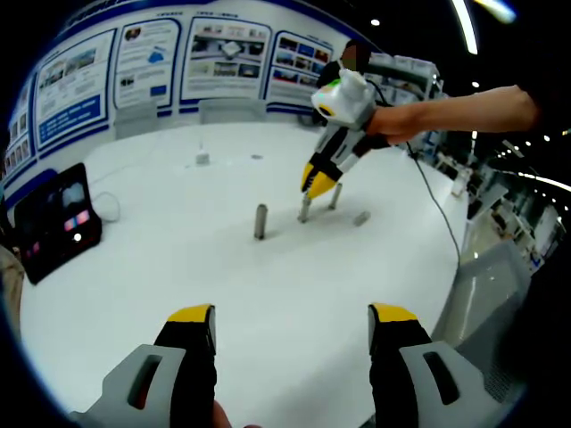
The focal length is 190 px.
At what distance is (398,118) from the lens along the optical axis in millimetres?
214

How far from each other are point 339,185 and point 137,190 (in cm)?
43.8

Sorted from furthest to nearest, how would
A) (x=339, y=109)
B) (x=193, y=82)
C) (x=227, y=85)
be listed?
1. (x=227, y=85)
2. (x=193, y=82)
3. (x=339, y=109)

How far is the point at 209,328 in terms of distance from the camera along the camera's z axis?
7.9 centimetres

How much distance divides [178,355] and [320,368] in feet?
0.513

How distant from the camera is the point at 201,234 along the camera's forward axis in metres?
0.268

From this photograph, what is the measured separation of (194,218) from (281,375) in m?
0.264

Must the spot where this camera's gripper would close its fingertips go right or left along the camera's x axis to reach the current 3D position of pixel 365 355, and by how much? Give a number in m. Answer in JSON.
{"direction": "right", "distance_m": 0.083}

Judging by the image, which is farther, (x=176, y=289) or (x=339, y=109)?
(x=339, y=109)

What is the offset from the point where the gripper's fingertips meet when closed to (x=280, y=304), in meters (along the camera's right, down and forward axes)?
(-0.013, 0.041, 0.089)

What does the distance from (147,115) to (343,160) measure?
6.145ft

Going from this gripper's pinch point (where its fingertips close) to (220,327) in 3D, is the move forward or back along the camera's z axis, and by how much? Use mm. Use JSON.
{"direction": "forward", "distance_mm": 52}

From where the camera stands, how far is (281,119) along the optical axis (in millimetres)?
2309

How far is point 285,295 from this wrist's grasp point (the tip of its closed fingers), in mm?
105

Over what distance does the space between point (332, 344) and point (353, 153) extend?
245 mm

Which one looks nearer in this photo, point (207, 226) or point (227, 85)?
point (207, 226)

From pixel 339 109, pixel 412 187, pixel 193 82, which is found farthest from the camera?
pixel 193 82

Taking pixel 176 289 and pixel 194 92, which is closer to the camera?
pixel 176 289

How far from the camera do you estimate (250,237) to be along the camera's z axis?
28.3 centimetres

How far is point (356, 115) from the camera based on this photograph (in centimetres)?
21.4

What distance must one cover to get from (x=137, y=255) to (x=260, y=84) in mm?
2317

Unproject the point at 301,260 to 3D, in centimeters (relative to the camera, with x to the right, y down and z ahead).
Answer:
(1.8, 6.0, 26.4)

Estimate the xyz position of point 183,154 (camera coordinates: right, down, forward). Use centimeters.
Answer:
(-32.7, -19.9, 50.0)

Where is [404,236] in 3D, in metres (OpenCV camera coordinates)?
(0.253, 0.039, 0.357)

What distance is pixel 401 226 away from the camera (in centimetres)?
38.8

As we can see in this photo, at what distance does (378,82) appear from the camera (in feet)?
6.672

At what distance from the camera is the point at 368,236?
33.5 cm
